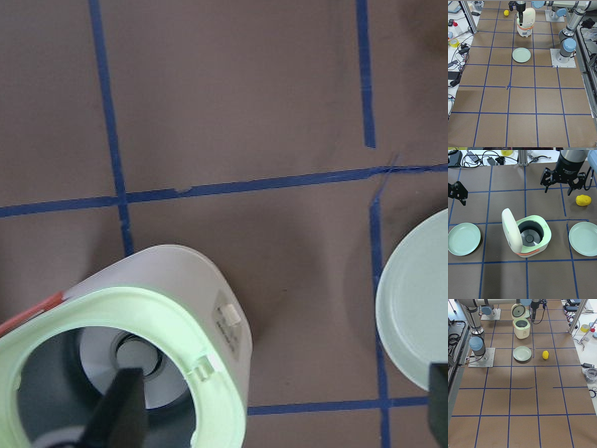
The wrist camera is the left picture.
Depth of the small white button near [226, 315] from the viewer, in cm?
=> 37.7cm.
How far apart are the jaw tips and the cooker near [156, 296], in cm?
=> 15.8cm.
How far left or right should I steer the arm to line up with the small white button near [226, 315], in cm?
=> Left 3.1cm.
